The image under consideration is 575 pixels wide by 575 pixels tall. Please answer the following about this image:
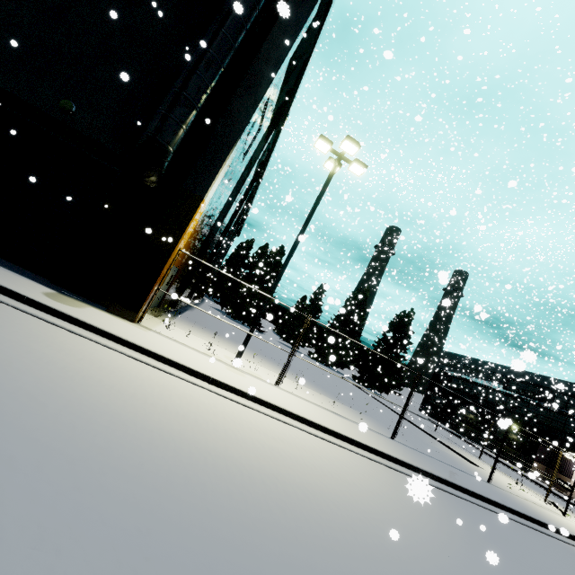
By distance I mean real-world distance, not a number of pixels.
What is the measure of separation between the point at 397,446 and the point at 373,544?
25.0 feet

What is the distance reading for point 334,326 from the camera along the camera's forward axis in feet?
145

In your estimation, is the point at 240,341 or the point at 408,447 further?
the point at 240,341

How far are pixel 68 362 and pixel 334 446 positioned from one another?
7.05 metres

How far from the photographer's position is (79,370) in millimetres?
5336

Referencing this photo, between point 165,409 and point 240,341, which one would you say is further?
point 240,341

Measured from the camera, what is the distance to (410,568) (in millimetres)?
4402

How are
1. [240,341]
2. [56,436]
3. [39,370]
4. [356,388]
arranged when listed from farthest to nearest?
[356,388], [240,341], [39,370], [56,436]

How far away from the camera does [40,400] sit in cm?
397

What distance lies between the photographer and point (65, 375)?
4.95m

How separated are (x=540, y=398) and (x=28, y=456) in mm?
50333

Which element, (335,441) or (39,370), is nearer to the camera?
(39,370)

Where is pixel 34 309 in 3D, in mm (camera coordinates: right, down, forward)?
(-6202, 540, 7051)

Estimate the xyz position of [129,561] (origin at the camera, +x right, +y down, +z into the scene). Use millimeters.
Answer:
(-1365, 2376, 2488)

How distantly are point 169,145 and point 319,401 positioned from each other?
36.8 feet

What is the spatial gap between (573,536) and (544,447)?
28723 mm

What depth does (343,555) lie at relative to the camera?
12.9ft

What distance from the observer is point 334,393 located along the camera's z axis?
18.7 meters

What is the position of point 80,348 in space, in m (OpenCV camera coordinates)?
(-4.58, 1.34, 6.36)

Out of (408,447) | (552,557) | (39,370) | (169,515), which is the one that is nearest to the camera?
(169,515)

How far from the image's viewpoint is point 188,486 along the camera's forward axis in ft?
12.3

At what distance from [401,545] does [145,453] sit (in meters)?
4.51

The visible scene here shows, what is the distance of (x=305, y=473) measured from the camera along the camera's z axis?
5750 millimetres
